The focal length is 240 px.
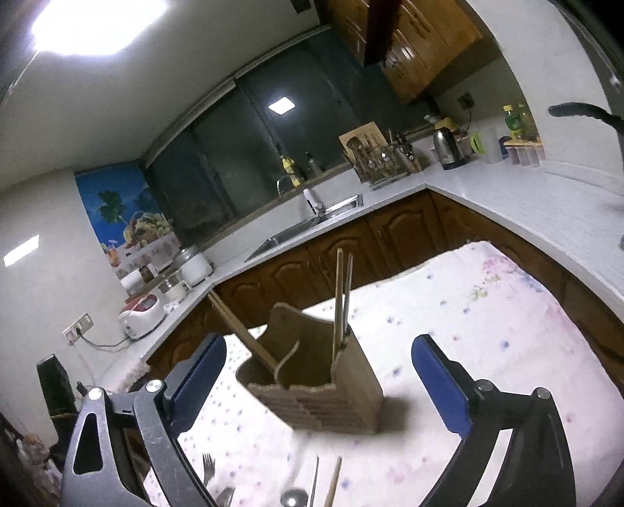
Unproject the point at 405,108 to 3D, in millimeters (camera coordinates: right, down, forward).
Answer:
(711, -1267, 1511)

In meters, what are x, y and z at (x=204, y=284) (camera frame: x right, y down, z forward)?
(-0.813, 0.123, 1.600)

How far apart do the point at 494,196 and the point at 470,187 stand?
0.563ft

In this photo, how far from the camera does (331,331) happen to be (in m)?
0.259

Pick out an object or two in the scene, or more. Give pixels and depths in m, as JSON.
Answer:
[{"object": "dish rack", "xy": [382, 159], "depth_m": 1.399}, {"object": "wooden utensil holder", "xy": [323, 390], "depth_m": 0.218}]

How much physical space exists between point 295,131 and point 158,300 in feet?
5.353

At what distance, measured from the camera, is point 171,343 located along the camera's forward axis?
107.4 cm

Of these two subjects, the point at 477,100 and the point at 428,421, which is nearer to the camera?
the point at 428,421

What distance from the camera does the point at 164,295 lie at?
1.428 metres

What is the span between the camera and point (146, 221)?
1.813 metres

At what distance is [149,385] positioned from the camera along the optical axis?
6.6 centimetres

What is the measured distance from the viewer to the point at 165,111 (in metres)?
1.425

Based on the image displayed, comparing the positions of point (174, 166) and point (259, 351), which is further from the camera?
point (174, 166)

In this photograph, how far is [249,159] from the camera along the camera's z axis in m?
1.872

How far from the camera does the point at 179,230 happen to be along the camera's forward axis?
2167mm

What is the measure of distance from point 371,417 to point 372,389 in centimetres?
3.6

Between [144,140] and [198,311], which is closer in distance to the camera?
[198,311]

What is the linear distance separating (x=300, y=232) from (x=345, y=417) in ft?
4.404
